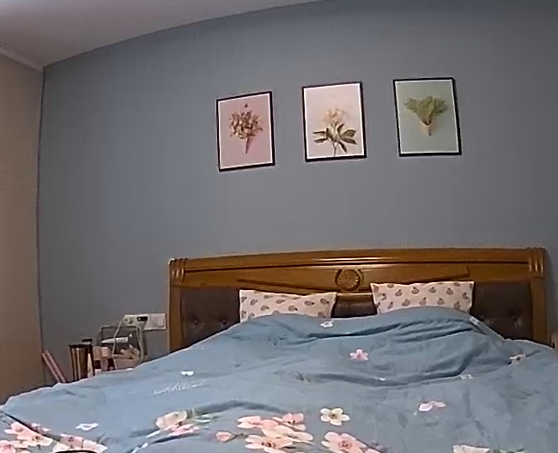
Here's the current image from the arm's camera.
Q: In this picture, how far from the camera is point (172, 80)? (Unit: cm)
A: 286.2 centimeters
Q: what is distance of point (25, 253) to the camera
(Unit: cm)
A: 287.5 centimeters
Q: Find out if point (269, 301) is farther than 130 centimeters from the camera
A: yes
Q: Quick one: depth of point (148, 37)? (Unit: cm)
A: 294.9 centimeters
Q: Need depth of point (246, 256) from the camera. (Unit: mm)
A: 2578 millimeters
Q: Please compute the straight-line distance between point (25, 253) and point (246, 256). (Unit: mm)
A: 1370 millimeters
